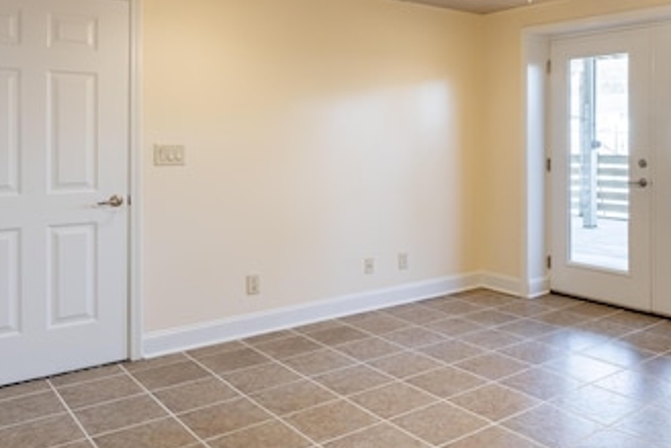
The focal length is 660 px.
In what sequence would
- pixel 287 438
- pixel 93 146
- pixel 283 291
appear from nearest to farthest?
pixel 287 438
pixel 93 146
pixel 283 291

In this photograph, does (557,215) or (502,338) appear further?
(557,215)

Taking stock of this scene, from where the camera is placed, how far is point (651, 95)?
4497 millimetres

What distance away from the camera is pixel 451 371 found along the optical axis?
12.6ft

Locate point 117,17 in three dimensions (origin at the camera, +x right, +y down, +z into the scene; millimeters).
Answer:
(-1256, -1225, 4037)

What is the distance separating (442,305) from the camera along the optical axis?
206 inches

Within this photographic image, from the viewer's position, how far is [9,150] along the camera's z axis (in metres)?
3.87

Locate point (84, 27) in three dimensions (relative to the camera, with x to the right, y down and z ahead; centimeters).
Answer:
(-140, -113, 396)

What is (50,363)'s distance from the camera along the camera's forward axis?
4108 millimetres

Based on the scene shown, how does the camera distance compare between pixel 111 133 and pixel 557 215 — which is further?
pixel 557 215

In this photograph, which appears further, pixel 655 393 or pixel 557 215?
pixel 557 215

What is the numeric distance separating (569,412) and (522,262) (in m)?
2.33

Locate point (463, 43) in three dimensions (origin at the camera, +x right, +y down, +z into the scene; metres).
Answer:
(1.11, -1.56, 5.50)

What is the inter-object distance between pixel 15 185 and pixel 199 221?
103 centimetres

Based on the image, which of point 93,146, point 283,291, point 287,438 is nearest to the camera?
point 287,438

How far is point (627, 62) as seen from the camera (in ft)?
15.3

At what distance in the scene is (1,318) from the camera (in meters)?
3.96

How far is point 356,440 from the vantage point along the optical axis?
306cm

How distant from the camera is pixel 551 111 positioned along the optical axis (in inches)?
210

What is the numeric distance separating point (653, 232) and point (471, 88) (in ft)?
6.45

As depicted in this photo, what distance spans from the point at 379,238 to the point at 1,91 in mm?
2673

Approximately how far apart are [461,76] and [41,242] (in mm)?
3357

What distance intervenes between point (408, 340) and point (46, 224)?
2.25 meters
